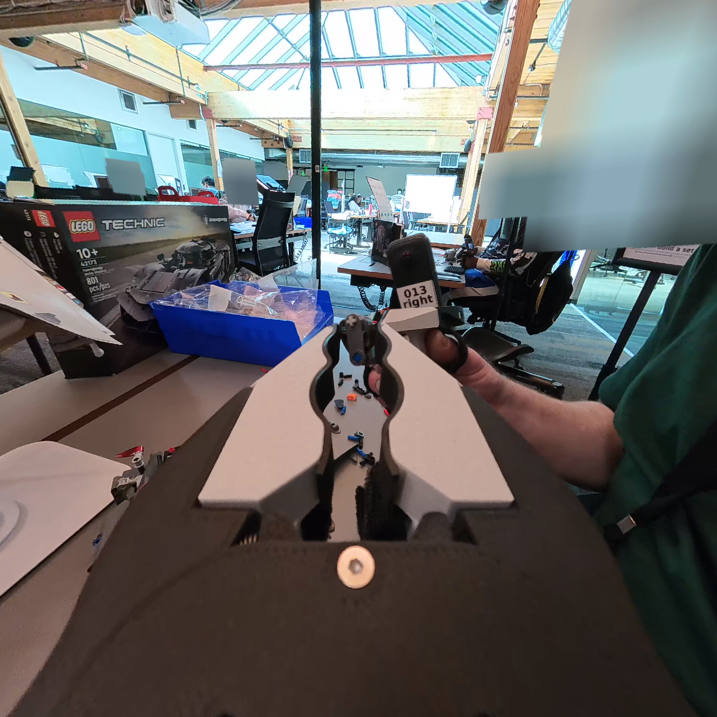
The distance between the lens and the spot at pixel 6,454 is 0.34 m.
From where the picture was taken, the spot at pixel 593,294 is about 3.94 m away.
Of the spot at pixel 3,83 and the spot at pixel 570,278, the one in front from the camera's view is the spot at pixel 570,278.
The range from the camera to the spot at pixel 639,282 is 3.92 m.
From the lens, the spot at pixel 403,405 is about 0.09 m away.
The spot at pixel 482,472 has a depth from the camera of 0.07 m.
Going straight from the spot at pixel 6,454 to the spot at pixel 3,83 covers 7.36 m.
